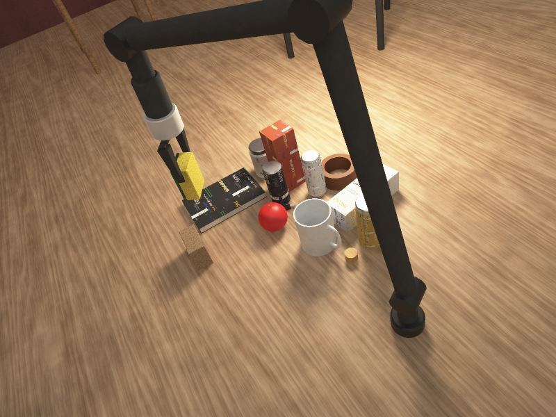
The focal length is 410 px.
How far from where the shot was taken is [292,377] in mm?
835

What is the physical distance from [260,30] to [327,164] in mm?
724

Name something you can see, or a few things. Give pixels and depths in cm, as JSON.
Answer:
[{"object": "sponge", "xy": [190, 176], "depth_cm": 89.2}, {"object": "mug", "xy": [320, 233], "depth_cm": 96.9}, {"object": "can", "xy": [313, 173], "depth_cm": 110.3}]

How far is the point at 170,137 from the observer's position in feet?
2.651

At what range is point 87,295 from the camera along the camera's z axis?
1.106m

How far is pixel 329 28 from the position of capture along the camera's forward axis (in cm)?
44.0

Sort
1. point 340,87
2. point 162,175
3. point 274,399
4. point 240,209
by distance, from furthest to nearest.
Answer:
point 162,175 → point 240,209 → point 274,399 → point 340,87

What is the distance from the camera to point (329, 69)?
19.17 inches

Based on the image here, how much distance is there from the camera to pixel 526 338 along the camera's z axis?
789 mm

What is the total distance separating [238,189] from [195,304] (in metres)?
0.381

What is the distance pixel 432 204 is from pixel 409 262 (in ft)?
1.324

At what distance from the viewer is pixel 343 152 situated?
4.199 ft

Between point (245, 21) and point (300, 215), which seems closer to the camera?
point (245, 21)

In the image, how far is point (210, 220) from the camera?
1.171m

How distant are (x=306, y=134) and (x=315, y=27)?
3.088ft

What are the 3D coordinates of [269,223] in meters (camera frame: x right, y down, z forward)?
(-0.023, 0.039, 1.070)

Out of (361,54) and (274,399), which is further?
(361,54)

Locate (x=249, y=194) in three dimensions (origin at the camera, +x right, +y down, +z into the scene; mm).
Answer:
(-83, -42, 1212)
